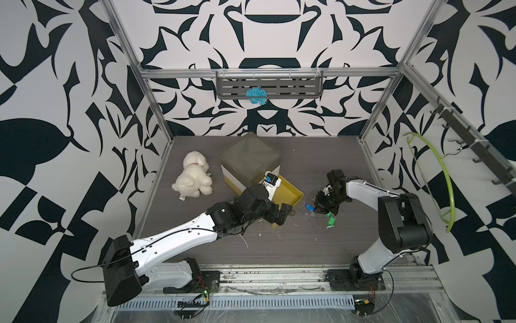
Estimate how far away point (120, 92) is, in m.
0.840
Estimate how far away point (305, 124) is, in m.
1.215
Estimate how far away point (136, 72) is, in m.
0.920
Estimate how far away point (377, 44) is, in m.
0.872
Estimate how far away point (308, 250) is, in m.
0.827
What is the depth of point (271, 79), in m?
0.957
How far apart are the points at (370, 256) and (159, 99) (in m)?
1.137
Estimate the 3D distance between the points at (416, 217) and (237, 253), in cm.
62.4
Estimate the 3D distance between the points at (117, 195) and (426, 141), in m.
1.210
